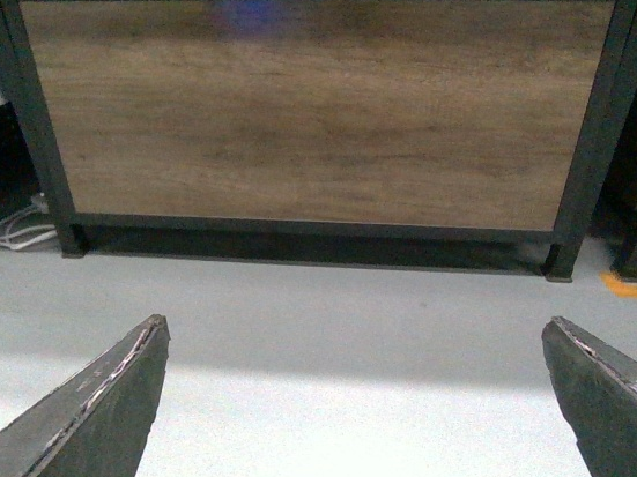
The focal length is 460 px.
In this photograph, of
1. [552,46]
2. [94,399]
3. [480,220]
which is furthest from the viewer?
[480,220]

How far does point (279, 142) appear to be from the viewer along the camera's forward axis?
2.679 feet

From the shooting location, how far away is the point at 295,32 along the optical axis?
2.361 ft

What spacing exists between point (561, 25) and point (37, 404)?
2.699 ft

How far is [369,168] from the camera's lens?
83.0cm

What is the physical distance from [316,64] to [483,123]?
29.8 centimetres

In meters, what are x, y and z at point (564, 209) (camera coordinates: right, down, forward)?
(0.454, -0.054, 0.847)

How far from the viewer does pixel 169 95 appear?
785 millimetres

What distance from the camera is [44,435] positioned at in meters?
0.065

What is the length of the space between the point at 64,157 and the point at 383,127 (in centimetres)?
60.3

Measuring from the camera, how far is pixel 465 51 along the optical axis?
716 millimetres

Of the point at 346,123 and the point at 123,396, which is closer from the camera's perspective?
the point at 123,396

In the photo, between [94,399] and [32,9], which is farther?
[32,9]

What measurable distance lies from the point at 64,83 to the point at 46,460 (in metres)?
0.888

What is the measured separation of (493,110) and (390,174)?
0.662 ft

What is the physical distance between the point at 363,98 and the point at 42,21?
1.788 feet

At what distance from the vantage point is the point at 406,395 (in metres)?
0.706

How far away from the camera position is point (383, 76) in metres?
0.744

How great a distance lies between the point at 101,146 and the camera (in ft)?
2.779

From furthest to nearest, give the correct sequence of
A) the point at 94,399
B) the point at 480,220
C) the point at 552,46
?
the point at 480,220
the point at 552,46
the point at 94,399

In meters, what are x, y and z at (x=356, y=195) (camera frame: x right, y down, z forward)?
(0.071, -0.080, 0.862)

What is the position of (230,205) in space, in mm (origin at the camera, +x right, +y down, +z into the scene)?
(-170, -66, 893)

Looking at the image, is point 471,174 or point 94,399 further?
point 471,174
